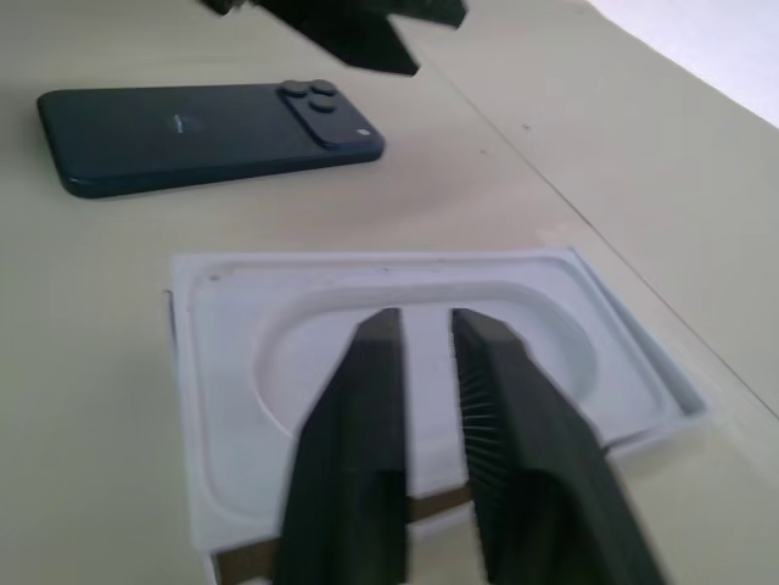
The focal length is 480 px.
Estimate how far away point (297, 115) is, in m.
0.271
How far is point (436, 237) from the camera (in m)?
0.244
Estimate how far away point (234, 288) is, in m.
0.155
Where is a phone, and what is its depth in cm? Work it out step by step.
Pixel: (307, 133)
Edges: (50, 145), (373, 127)
Apparent size = sqrt((373 - 50)**2 + (145 - 127)**2) = 324 px
Actual size ~ 16.2 cm
Depth = focal length * actual size / apparent size = 480 * 16.2 / 324 = 24.0 cm
